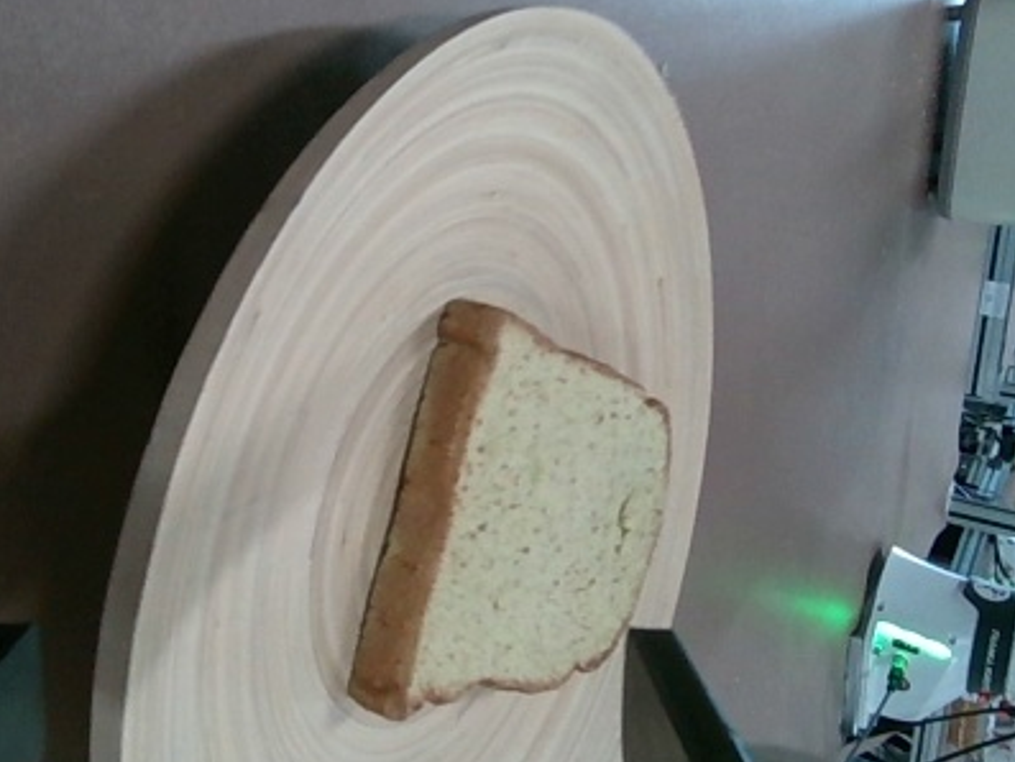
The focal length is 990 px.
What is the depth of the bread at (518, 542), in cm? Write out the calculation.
Physical size ~ 10.8 cm
Endpoints: (483, 683), (568, 351)
Size in pixels = sqrt((568 - 483)**2 + (683 - 351)**2) = 343 px
Depth = focal length * physical size / size in pixels = 990 * 10.8 / 343 = 31.2 cm
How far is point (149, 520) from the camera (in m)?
0.178
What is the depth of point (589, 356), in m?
0.349
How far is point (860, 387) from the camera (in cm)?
91.6
